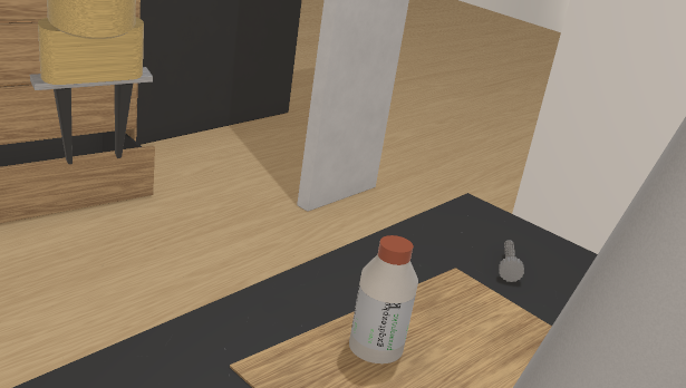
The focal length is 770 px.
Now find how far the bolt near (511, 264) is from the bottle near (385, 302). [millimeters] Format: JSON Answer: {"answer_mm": 248}
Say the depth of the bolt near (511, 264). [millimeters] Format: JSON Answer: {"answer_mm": 870}
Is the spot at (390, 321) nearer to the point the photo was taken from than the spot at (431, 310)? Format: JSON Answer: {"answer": true}
